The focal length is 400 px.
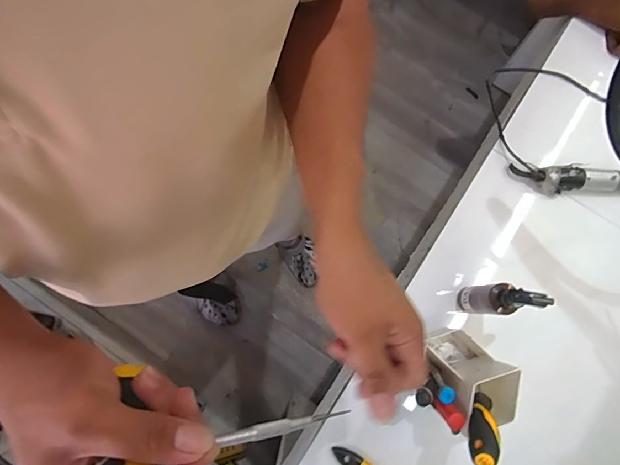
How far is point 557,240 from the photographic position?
58.8cm

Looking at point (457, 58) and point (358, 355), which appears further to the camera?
point (457, 58)

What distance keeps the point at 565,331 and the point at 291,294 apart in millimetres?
892

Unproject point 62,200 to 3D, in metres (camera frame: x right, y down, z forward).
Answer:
(-0.129, -0.017, 0.217)

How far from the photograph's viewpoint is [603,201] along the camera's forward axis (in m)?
0.589

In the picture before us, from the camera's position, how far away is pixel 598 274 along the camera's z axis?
1.887 ft

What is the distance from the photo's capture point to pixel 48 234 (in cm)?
23.7

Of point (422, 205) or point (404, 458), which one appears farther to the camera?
point (422, 205)

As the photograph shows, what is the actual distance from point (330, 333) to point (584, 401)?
0.794m

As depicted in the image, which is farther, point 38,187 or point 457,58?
point 457,58

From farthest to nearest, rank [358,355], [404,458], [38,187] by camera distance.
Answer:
[404,458]
[358,355]
[38,187]

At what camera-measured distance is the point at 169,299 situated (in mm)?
1327

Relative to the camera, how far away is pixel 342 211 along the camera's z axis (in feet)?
1.005

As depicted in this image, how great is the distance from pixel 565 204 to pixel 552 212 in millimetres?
24

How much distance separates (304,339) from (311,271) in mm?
221

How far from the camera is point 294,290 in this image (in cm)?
134.7

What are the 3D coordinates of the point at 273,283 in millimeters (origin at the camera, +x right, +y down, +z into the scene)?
(-120, 169, 1365)

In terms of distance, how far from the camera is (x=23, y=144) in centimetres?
17.7

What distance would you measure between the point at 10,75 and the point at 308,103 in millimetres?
224

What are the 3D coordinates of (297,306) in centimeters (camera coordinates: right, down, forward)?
(-3.7, 24.4, 133.3)

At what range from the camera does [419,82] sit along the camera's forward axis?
151.5cm

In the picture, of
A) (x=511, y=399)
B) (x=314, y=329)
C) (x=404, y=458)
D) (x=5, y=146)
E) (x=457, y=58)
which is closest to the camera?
(x=5, y=146)

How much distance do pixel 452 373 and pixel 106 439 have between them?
15.43 inches
